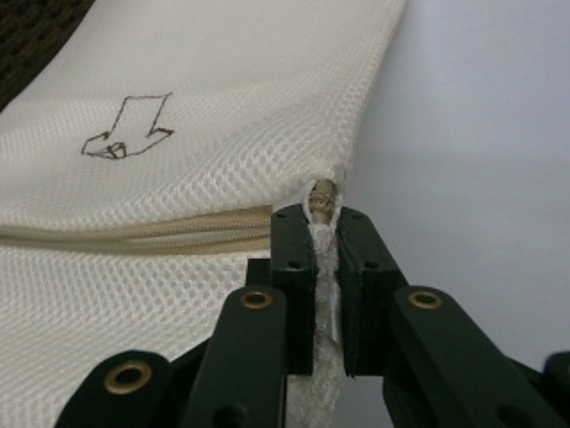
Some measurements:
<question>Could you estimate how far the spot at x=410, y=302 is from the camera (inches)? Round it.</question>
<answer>About 3 in.</answer>
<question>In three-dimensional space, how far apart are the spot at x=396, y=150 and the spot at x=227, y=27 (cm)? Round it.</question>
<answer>About 18 cm.</answer>
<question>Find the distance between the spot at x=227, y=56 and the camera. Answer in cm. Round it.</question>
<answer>About 26 cm.</answer>
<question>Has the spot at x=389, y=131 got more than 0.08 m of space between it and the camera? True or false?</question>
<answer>True.</answer>
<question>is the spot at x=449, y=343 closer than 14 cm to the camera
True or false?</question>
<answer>True.</answer>
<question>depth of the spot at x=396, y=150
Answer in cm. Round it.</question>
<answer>About 17 cm.</answer>
